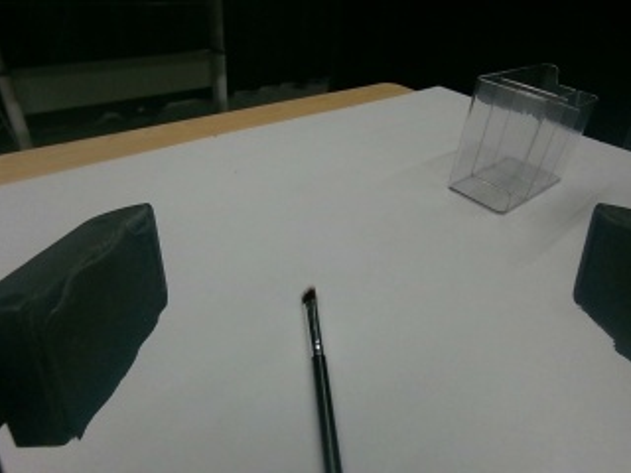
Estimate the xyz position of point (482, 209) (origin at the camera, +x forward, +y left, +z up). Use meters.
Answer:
(0.369, -0.147, 0.023)

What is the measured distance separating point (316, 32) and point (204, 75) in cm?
78.6

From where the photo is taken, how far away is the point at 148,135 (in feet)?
1.585

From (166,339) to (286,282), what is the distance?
0.079 m

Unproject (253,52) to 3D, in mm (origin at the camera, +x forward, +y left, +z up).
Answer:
(2260, 322, 966)

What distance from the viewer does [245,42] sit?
7.234 feet

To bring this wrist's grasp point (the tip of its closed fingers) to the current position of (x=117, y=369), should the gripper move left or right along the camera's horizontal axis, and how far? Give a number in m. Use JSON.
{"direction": "left", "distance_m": 0.044}

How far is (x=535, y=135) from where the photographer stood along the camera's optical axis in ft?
1.069

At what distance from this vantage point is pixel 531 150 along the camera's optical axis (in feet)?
1.106

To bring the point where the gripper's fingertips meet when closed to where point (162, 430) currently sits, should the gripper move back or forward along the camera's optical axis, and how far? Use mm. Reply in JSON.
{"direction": "forward", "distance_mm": 82}

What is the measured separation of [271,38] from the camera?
2.285 m

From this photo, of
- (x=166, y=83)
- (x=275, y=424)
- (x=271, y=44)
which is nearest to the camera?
(x=275, y=424)

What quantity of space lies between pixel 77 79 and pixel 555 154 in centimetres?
164.5

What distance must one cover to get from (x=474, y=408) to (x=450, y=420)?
0.015 m

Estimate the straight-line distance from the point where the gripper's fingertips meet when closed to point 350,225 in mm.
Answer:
227

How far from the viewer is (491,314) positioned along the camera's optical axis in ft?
0.862

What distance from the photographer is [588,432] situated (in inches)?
7.85

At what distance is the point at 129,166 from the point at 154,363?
0.224m

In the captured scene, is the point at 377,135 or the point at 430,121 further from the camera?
the point at 430,121

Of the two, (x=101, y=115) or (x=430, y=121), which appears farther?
(x=101, y=115)

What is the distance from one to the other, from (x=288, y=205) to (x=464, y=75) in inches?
34.17

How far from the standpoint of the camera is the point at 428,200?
0.376 metres

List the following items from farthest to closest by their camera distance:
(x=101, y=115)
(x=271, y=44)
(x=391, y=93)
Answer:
(x=271, y=44)
(x=101, y=115)
(x=391, y=93)

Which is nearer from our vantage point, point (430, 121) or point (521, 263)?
point (521, 263)

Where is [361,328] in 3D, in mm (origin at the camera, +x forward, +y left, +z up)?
(247, -27, -53)

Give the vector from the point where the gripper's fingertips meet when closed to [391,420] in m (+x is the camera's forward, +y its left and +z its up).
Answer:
(0.092, -0.025, -0.091)

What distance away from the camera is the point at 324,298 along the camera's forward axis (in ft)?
0.866
